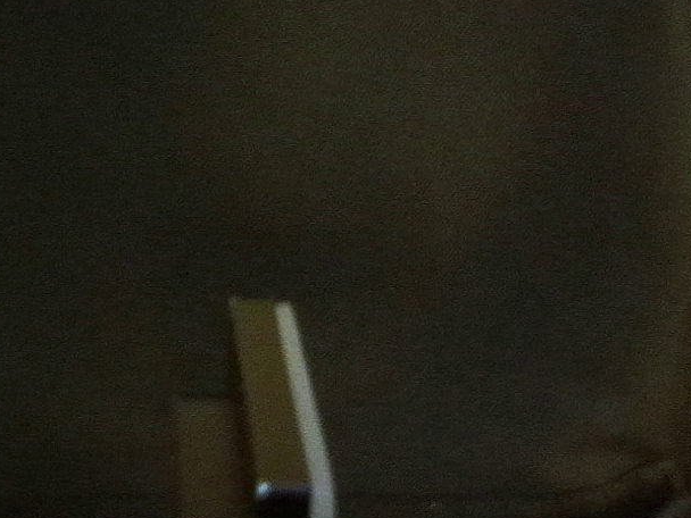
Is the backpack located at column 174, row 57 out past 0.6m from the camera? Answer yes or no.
no
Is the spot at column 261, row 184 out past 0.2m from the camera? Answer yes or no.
yes
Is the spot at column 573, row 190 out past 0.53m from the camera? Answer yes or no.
no
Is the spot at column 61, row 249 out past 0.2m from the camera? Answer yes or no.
yes
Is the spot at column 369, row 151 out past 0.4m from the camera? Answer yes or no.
no
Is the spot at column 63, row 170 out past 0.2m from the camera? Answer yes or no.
yes
